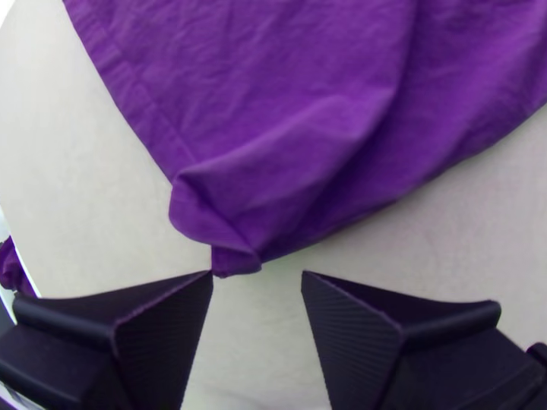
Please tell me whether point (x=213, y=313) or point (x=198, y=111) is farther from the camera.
point (x=213, y=313)
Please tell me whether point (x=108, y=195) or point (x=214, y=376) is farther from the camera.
point (x=214, y=376)
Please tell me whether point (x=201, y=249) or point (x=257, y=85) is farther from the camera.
point (x=201, y=249)
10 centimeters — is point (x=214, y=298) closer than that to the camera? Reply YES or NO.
NO
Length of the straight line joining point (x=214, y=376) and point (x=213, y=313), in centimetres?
roughly 7.7 centimeters
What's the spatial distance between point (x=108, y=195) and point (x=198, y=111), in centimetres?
roughly 9.5 centimeters
